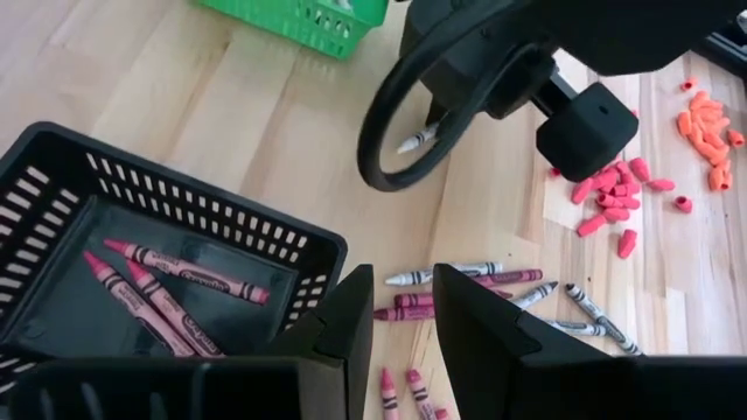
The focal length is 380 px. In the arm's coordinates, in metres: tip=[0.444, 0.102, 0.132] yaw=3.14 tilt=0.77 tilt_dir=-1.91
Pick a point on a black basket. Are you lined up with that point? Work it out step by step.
Black basket: at (70, 163)
Going straight down, the gripper lands at: (318, 316)
Offset right in the image ≈ -0.134 m
Offset up in the image ≈ 0.066 m
Image right, in the arm's axes = (cos(yaw), sin(yaw)) = (cos(3.14), sin(3.14)) = (-1.000, 0.002)
Image up, in the arm's axes = (-sin(yaw), cos(yaw)) = (-0.002, -1.000)
Move = offset right × image right + offset up × image up = -0.134 × (-1.000, 0.002) + 0.066 × (-0.002, -1.000) = (0.134, -0.066) m
New position = tip + move = (0.444, 0.102) + (0.134, -0.066) = (0.578, 0.036) m
Length of the move = √(0.134² + (-0.066)²) = 0.149 m
Lined up (within 0.02 m)? 0.149 ≥ 0.02, so no
